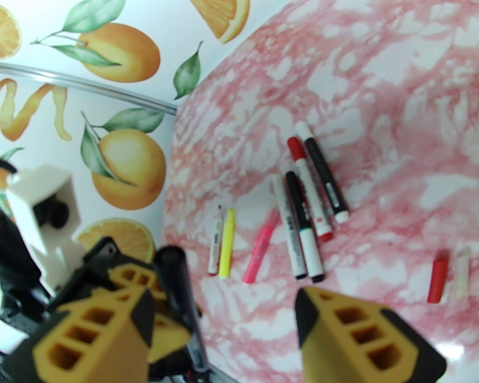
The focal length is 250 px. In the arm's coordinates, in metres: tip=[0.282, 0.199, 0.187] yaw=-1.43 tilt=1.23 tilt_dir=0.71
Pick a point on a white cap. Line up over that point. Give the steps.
White cap: pixel (303, 131)
Spot straight below the gripper: (390, 276)
Error right in the image ~ -0.070 m
Error up in the image ~ 0.193 m
Image right, in the arm's axes = (cos(yaw), sin(yaw)) = (cos(-1.43), sin(-1.43)) = (0.140, -0.990)
Image up, in the arm's axes = (-sin(yaw), cos(yaw)) = (0.990, 0.140)
Move = error right * image right + error up * image up = -0.070 * (0.140, -0.990) + 0.193 * (0.990, 0.140) = (0.181, 0.096) m
New position = tip + move = (0.282, 0.199) + (0.181, 0.096) = (0.463, 0.295) m
Length of the move = sqrt(0.181**2 + 0.096**2) = 0.205 m
Lined up before moving (within 0.02 m)? 0.205 >= 0.02, so no
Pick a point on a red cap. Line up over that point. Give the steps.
Red cap: pixel (295, 146)
Spot straight below the gripper: (390, 276)
Error right in the image ~ -0.088 m
Error up in the image ~ 0.178 m
Image right, in the arm's axes = (cos(yaw), sin(yaw)) = (cos(-1.43), sin(-1.43)) = (0.140, -0.990)
Image up, in the arm's axes = (-sin(yaw), cos(yaw)) = (0.990, 0.140)
Move = error right * image right + error up * image up = -0.088 * (0.140, -0.990) + 0.178 * (0.990, 0.140) = (0.164, 0.112) m
New position = tip + move = (0.282, 0.199) + (0.164, 0.112) = (0.446, 0.311) m
Length of the move = sqrt(0.164**2 + 0.112**2) = 0.199 m
Lined up before moving (within 0.02 m)? 0.199 >= 0.02, so no
